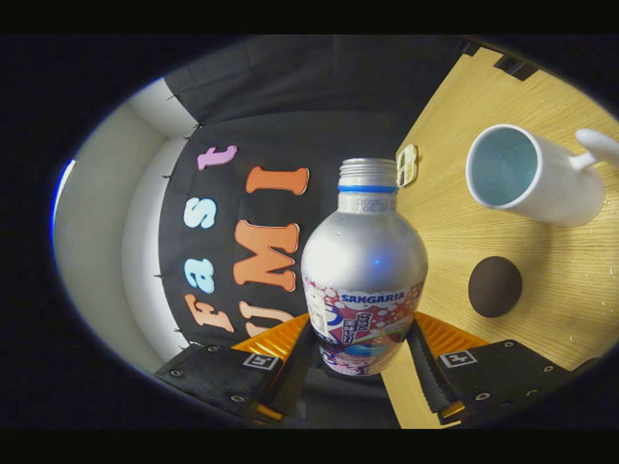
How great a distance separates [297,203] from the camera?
75.4 cm

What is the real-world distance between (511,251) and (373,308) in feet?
0.444

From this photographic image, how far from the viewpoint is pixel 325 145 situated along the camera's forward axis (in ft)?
2.366

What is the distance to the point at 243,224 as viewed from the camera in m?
0.793

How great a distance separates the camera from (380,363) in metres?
0.103

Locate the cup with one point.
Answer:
(532,173)

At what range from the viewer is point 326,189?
2.408ft

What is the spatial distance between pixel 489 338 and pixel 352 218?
7.13 inches

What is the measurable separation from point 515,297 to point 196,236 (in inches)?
38.99

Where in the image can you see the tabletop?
(579, 283)

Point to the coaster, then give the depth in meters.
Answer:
(495, 287), 0.123 meters

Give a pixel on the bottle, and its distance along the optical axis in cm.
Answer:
(364, 270), 7.7 cm

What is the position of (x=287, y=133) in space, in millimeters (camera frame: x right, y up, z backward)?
(-105, 439, -743)

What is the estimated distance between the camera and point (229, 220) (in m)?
0.803

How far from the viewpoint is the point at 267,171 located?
2.511ft

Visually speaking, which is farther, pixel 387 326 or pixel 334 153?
pixel 334 153

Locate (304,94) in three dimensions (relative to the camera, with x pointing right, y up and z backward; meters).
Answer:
(-0.056, 0.624, -0.671)

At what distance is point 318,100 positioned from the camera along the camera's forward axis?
2.233 ft

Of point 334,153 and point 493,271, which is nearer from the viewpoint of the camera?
point 493,271

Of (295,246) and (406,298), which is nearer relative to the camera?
(406,298)
